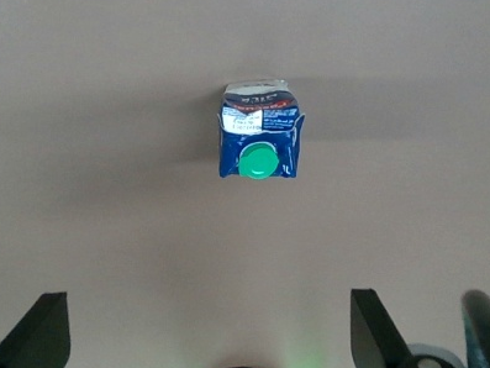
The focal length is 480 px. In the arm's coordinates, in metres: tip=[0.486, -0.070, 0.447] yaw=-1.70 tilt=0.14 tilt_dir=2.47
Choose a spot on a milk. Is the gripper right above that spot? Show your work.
Milk: at (261, 135)
Going straight down, the gripper lands at: (247, 125)
Error right in the picture: about 0.011 m
Error up in the picture: about -0.009 m
Picture right, in the arm's axes = (cos(yaw), sin(yaw)) = (cos(-1.70), sin(-1.70)) = (-0.129, -0.992)
Picture up, in the arm's axes = (-sin(yaw), cos(yaw)) = (0.992, -0.129)
Move = error right * picture right + error up * picture up = 0.011 * (-0.129, -0.992) + (-0.009) * (0.992, -0.129) = (-0.010, -0.010) m
Target = tip + move = (0.486, -0.070) + (-0.010, -0.010) = (0.476, -0.080) m
Distance to move = sqrt((-0.010)^2 + (-0.010)^2) = 0.014 m
Lined up (within 0.02 m)? 0.014 < 0.02, so yes
